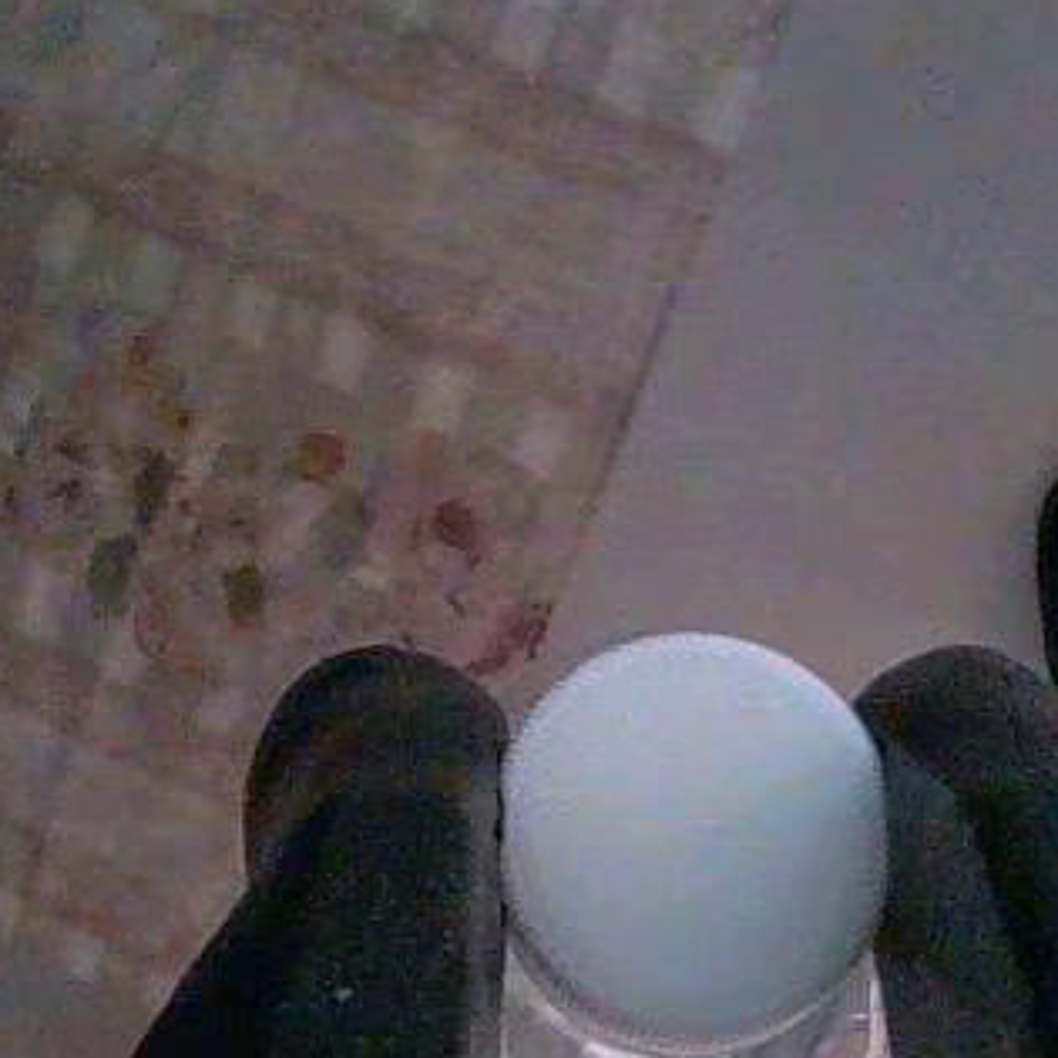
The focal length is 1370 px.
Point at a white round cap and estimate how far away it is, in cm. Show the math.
Location: (693, 844)
Opposite edges: (695, 636), (695, 1039)
Size in the image = 1039 − 636 = 403 px
Actual size ≈ 2.6 cm
Distance from the camera = focal length × actual size / size in the image = 1370 × 2.6 / 403 = 8.8 cm
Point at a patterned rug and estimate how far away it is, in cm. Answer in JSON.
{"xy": [206, 357], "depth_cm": 67.6}
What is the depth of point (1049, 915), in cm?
6.7
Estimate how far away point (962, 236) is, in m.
0.606
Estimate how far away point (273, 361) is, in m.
0.670
